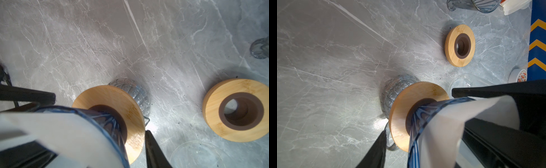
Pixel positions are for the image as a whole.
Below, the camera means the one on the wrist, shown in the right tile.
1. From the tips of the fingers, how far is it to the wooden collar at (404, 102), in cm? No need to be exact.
Approximately 4 centimeters.
